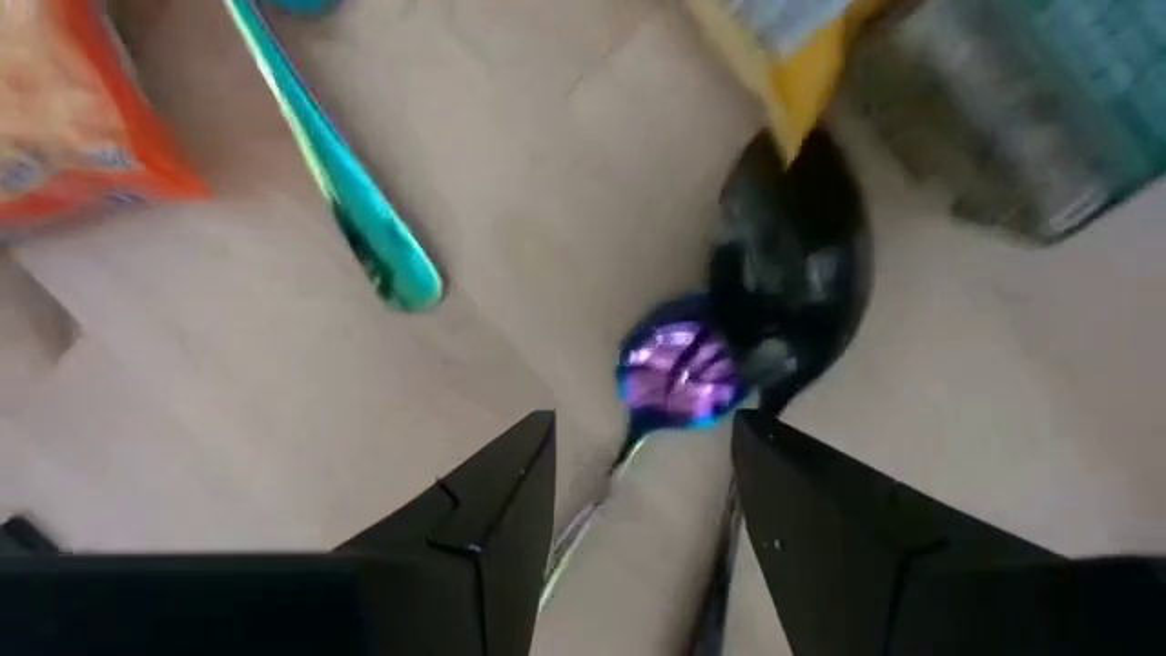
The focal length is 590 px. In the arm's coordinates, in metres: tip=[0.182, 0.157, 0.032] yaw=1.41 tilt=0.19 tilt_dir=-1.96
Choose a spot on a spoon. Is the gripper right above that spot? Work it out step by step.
Spoon: pixel (403, 274)
Where the gripper would land: (655, 370)
Gap right in the picture ~ -0.062 m
Gap up in the picture ~ 0.019 m
Picture right, in the arm's axes = (cos(yaw), sin(yaw)) = (cos(1.41), sin(1.41)) = (0.160, 0.987)
Picture up, in the arm's axes = (-sin(yaw), cos(yaw)) = (-0.987, 0.160)
Move = gap right * picture right + gap up * picture up = -0.062 * (0.160, 0.987) + 0.019 * (-0.987, 0.160) = (-0.029, -0.058) m
Target = tip + move = (0.182, 0.157) + (-0.029, -0.058) = (0.153, 0.099) m
Distance to move = sqrt((-0.029)**2 + (-0.058)**2) = 0.065 m
Lined up (within 0.02 m)? 0.065 >= 0.02, so no
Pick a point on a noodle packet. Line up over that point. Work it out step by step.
Noodle packet: pixel (92, 157)
Where the gripper would land: (655, 370)
Gap right in the picture ~ -0.117 m
Gap up in the picture ~ 0.047 m
Picture right, in the arm's axes = (cos(yaw), sin(yaw)) = (cos(1.41), sin(1.41)) = (0.160, 0.987)
Picture up, in the arm's axes = (-sin(yaw), cos(yaw)) = (-0.987, 0.160)
Move = gap right * picture right + gap up * picture up = -0.117 * (0.160, 0.987) + 0.047 * (-0.987, 0.160) = (-0.065, -0.108) m
Target = tip + move = (0.182, 0.157) + (-0.065, -0.108) = (0.117, 0.049) m
Distance to move = sqrt((-0.065)**2 + (-0.108)**2) = 0.126 m
Lined up to begin with (within 0.02 m)? 0.126 >= 0.02, so no
